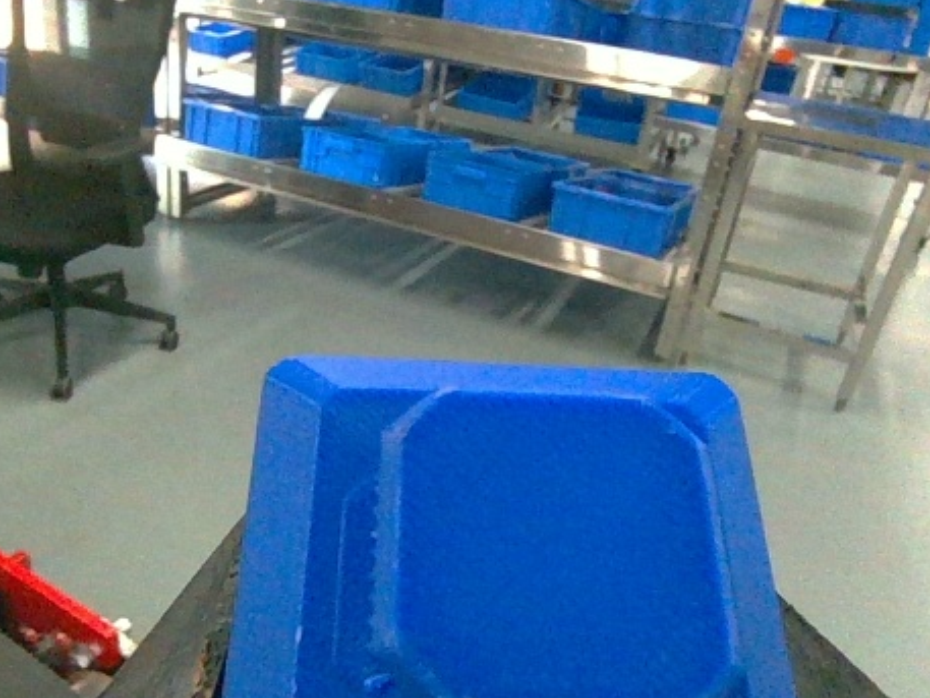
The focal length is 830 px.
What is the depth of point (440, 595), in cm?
6.2
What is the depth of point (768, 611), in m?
0.068
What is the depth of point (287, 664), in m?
0.062
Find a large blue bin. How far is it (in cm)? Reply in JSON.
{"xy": [509, 619], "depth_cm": 6.3}
